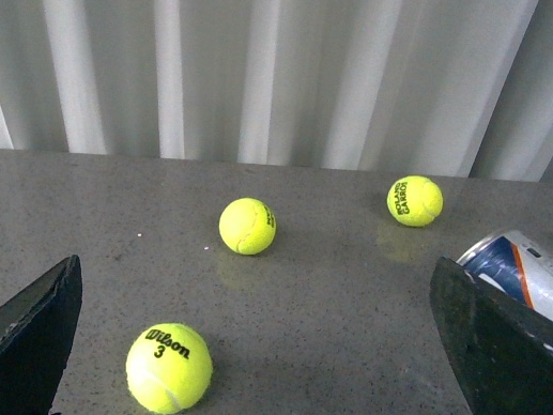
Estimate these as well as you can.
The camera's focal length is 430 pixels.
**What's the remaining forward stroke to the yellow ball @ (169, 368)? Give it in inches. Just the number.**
5.2

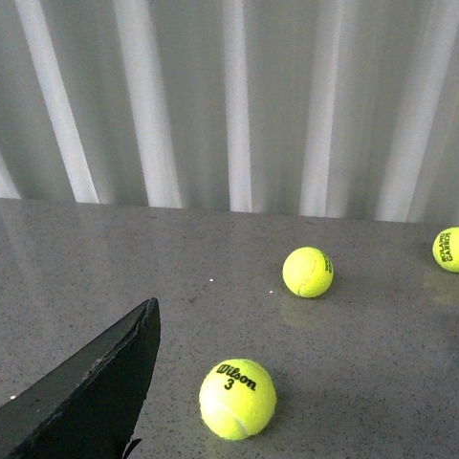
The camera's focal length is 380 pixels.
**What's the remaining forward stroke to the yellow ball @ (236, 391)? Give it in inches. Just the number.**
5.4

